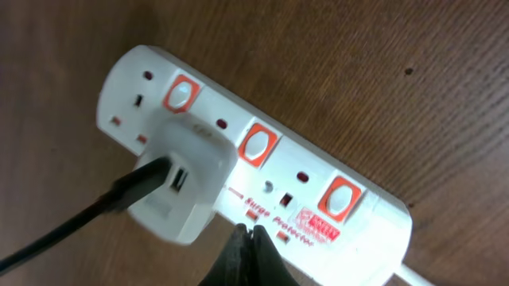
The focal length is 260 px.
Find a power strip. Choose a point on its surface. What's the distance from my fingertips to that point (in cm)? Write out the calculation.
Where the fingertips would meet: at (251, 236), depth ≈ 9.5 cm
Power strip: at (336, 222), depth ≈ 14.5 cm
Forward = object depth - fingertip depth = 14.5 - 9.5 = 5.0 cm
Right of the fingertips ≈ 4.8 cm
Down from the fingertips ≈ 1.1 cm
Total distance = sqrt(forward^2 + right^2 + down^2) = sqrt(5.0^2 + 4.8^2 + 1.1^2) = 7.0 cm
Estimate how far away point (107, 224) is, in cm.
24.4
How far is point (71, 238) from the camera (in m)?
0.266
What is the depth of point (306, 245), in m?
0.154
